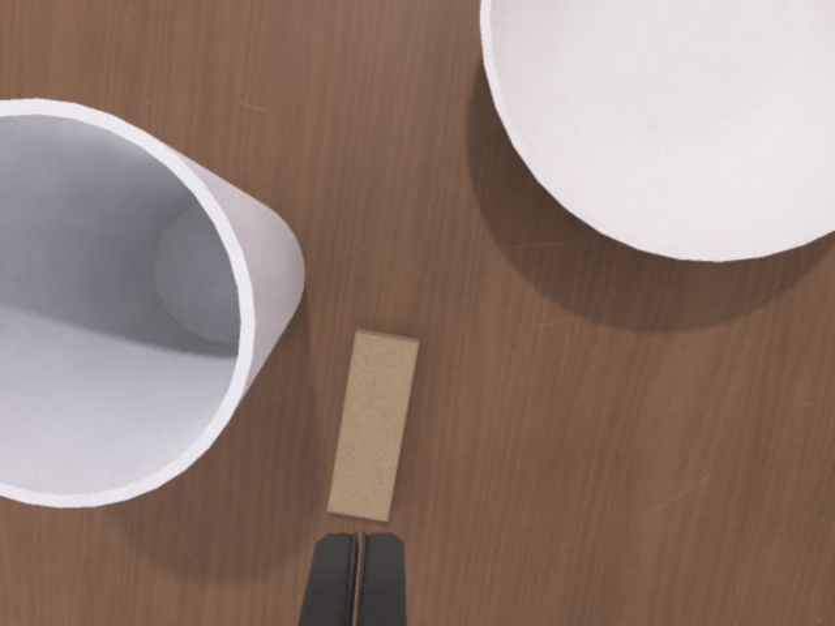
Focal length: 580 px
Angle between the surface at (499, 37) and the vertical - 26°
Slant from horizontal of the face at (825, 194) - 58°
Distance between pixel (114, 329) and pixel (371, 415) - 9.8 centimetres
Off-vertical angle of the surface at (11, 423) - 7°
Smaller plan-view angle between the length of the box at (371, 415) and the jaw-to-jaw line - 80°
